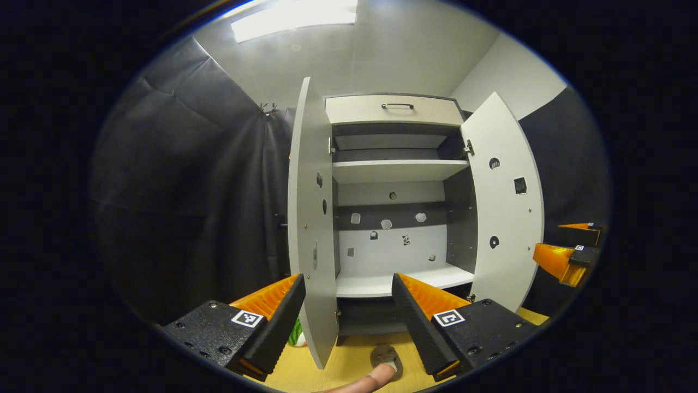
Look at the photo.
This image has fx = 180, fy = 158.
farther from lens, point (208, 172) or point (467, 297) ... point (208, 172)
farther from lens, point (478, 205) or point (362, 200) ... point (362, 200)
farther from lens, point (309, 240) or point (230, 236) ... point (230, 236)
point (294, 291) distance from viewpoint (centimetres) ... 11.7
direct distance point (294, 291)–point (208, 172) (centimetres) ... 62.3
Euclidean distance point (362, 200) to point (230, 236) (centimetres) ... 58.4
